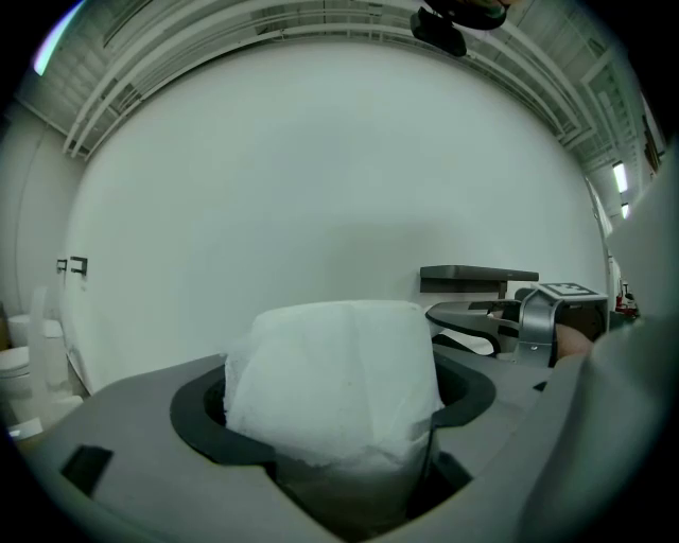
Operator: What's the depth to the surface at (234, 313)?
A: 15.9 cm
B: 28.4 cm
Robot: B
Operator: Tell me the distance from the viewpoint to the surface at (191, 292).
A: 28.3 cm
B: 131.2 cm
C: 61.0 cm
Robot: A
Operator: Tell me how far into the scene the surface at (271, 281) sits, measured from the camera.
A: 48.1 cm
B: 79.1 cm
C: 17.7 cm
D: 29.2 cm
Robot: D
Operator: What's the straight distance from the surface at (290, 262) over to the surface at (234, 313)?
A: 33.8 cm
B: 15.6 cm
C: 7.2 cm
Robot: B
